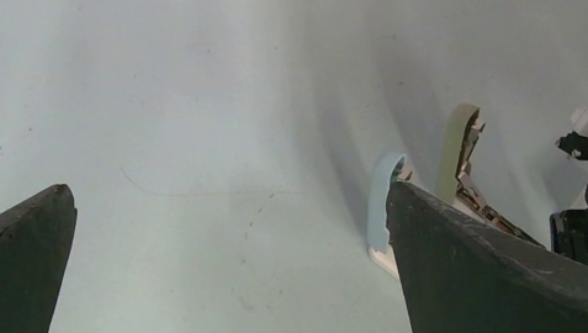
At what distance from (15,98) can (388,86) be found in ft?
1.270

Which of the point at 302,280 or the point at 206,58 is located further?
the point at 206,58

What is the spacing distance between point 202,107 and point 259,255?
0.161m

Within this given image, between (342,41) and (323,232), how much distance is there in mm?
245

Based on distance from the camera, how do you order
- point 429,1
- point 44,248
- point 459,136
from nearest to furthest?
1. point 44,248
2. point 459,136
3. point 429,1

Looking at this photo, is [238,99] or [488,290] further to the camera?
[238,99]

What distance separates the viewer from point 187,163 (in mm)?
485

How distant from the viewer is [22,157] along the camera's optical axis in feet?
1.476

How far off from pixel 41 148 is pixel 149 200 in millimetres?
111

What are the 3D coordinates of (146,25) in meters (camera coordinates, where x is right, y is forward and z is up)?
(-0.163, 0.561, 0.155)

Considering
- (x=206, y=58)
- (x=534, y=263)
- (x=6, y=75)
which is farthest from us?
(x=206, y=58)

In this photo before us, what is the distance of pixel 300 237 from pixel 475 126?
17.2 cm

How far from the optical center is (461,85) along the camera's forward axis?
24.26 inches

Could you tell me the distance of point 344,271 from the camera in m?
0.466

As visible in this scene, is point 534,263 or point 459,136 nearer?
point 534,263

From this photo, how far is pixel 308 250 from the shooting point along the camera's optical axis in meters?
0.468

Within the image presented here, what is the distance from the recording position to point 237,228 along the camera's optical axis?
463 mm

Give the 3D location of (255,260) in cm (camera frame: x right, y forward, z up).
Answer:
(-3.4, 45.2, -7.9)

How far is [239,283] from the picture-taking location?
1.441ft

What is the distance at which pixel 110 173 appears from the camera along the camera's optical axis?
46.2 cm

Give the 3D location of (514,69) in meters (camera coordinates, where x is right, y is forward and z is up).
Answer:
(0.260, 0.651, 0.116)

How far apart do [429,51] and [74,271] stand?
45.9 centimetres

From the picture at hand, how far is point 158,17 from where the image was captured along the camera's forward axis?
1.873 feet
